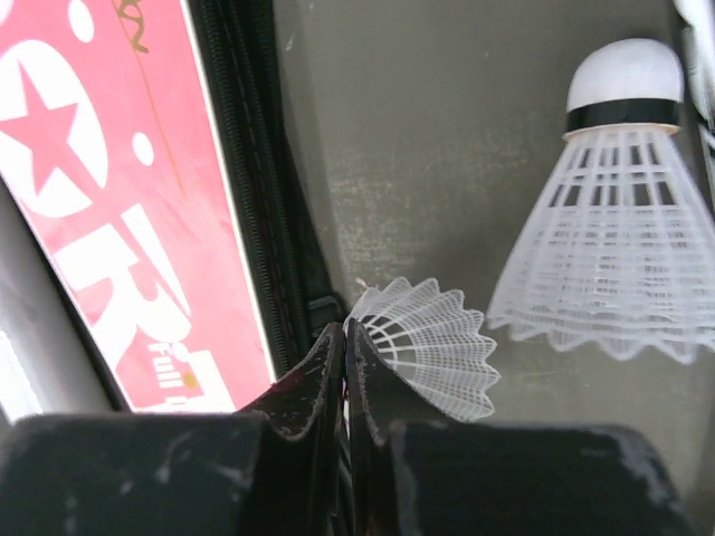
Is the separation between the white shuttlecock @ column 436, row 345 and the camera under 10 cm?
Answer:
no
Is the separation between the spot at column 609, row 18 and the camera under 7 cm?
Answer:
no
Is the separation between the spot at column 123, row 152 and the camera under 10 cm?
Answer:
no
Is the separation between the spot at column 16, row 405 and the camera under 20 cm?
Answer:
no
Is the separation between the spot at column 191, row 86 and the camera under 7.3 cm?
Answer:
no
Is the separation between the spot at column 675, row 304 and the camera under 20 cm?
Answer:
yes
